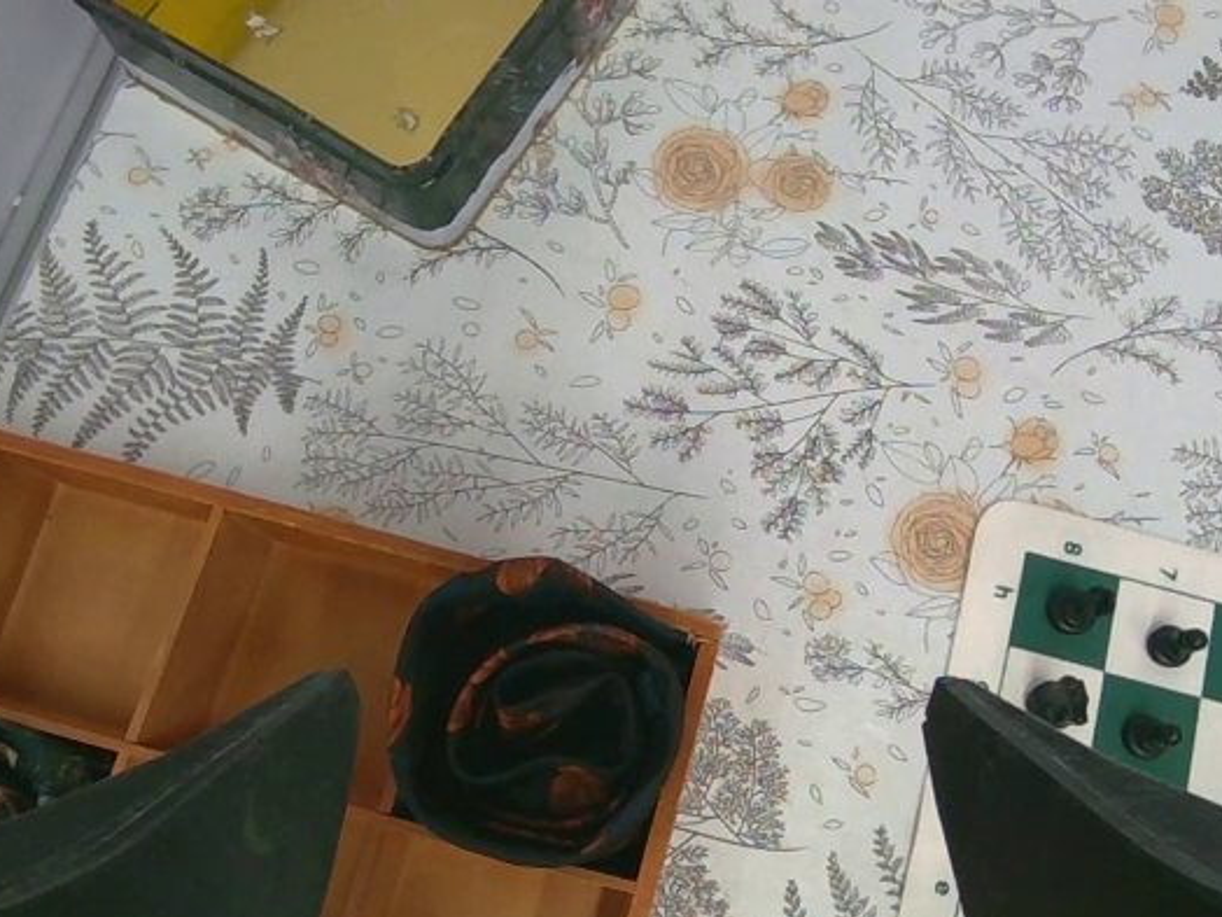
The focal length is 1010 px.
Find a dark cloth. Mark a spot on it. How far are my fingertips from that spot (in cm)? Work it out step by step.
Where the fingertips would meet: pixel (645, 697), depth ≈ 14.9 cm
Dark cloth: pixel (535, 710), depth ≈ 31.4 cm
Ahead = object depth − fingertip depth = 31.4 − 14.9 = 16.5 cm
Right of the fingertips ≈ -3.7 cm
Down from the fingertips ≈ 2.5 cm
Total distance = √(ahead² + right² + down²) = √(16.5² + (-3.7)² + 2.5²) = 17.1 cm
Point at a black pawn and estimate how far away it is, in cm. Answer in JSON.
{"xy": [1174, 642], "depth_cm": 36.7}
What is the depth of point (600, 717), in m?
0.317
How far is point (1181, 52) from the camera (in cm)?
42.8
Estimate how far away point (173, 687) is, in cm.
32.9
